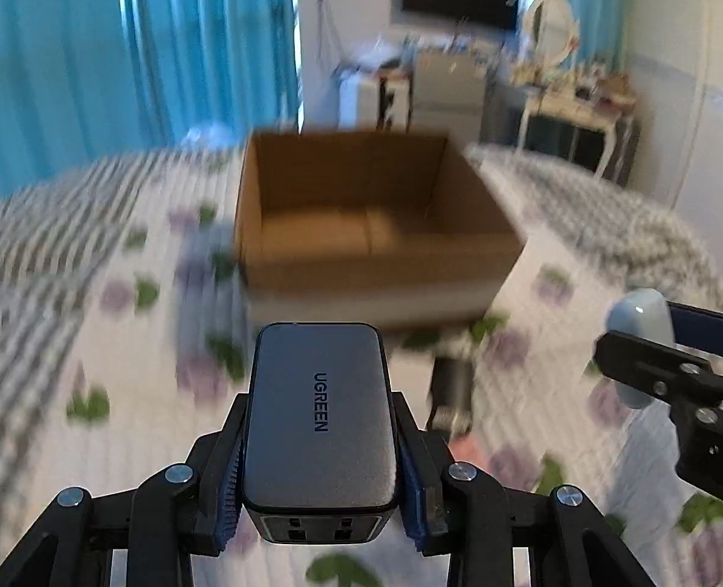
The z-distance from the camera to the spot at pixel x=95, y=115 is 111.6 centimetres.
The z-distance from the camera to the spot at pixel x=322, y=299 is 24.6 centimetres.
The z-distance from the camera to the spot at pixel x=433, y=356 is 31.2 centimetres.
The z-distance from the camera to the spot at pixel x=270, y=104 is 193.2 centimetres.
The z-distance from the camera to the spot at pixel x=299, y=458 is 8.1 centimetres.
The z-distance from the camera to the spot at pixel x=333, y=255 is 21.9 centimetres.
